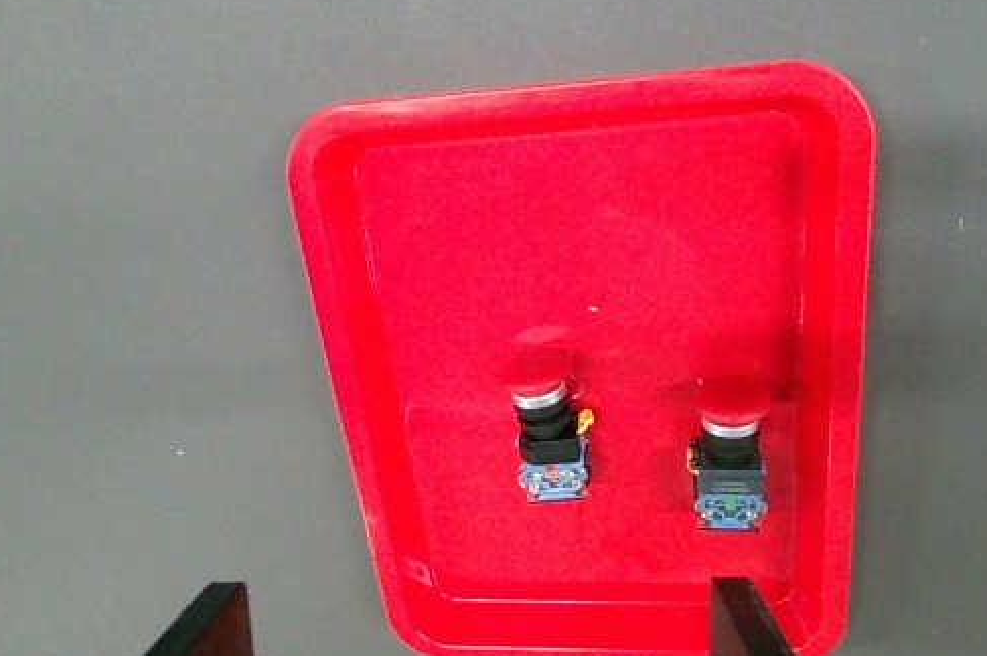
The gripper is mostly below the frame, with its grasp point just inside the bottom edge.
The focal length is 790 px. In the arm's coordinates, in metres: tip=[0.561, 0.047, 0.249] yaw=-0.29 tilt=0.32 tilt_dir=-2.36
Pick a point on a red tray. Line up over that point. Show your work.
Red tray: at (568, 225)
Where the gripper would land: (589, 276)
Gap right in the image ≈ -0.011 m
Gap up in the image ≈ 0.026 m
Image right, in the arm's axes = (cos(yaw), sin(yaw)) = (cos(-0.29), sin(-0.29)) = (0.958, -0.286)
Image up, in the arm's axes = (-sin(yaw), cos(yaw)) = (0.286, 0.958)
Move = gap right * image right + gap up * image up = -0.011 * (0.958, -0.286) + 0.026 * (0.286, 0.958) = (-0.003, 0.028) m
Goal = tip + move = (0.561, 0.047) + (-0.003, 0.028) = (0.558, 0.075) m
Length of the move = sqrt((-0.003)^2 + 0.028^2) = 0.028 m
Lined up before moving (within 0.02 m)? 0.028 >= 0.02, so no
